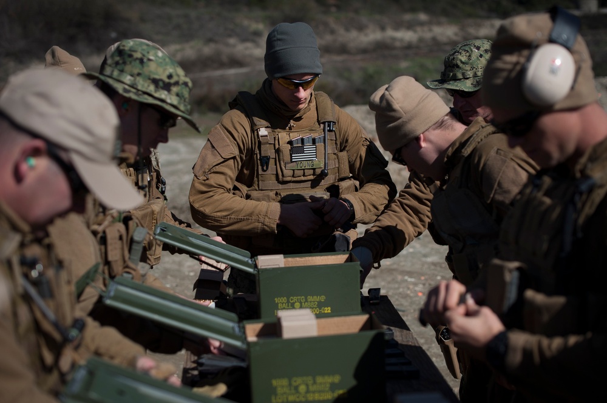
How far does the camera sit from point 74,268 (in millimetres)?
2750

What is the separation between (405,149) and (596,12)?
105ft

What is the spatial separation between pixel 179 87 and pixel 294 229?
156cm

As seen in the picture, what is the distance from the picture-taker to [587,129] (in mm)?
2439

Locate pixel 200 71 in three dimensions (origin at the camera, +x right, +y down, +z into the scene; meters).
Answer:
(-4.04, -5.07, 25.30)

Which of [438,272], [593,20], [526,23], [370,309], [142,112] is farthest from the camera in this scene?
[593,20]

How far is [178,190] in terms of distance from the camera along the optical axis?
1132 centimetres

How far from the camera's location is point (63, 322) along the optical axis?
7.36 feet

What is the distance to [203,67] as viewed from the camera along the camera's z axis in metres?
25.8

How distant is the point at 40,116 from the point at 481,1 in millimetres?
39771

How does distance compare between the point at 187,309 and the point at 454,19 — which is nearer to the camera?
the point at 187,309

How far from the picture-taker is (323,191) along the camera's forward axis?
4895 millimetres

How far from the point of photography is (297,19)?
32719mm

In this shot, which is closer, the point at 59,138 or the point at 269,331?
the point at 59,138

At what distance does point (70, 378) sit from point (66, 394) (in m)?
0.10

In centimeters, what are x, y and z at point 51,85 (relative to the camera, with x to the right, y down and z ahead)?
(-83, -38, 214)

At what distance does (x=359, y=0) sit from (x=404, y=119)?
35048 mm

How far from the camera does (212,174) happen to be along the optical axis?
15.3 ft

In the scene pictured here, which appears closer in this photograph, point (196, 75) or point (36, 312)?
point (36, 312)

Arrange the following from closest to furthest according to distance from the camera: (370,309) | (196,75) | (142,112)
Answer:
(142,112), (370,309), (196,75)

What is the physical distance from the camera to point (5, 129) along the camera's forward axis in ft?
6.76

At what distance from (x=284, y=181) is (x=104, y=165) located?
2597mm

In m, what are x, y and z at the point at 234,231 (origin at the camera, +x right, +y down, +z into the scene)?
(-0.50, 0.22, 4.69)
